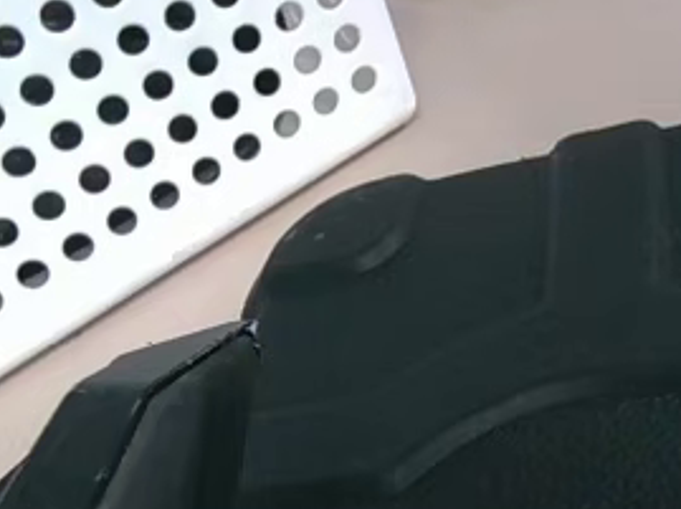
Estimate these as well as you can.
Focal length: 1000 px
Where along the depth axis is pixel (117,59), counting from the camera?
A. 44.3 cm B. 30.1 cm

B

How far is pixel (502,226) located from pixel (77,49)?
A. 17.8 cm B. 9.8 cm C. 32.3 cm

A

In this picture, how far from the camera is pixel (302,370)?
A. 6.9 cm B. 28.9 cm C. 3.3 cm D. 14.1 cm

D

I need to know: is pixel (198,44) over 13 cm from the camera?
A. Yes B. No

A

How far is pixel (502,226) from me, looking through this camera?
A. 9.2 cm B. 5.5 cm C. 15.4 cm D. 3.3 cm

C

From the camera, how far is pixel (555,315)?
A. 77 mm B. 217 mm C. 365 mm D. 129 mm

D

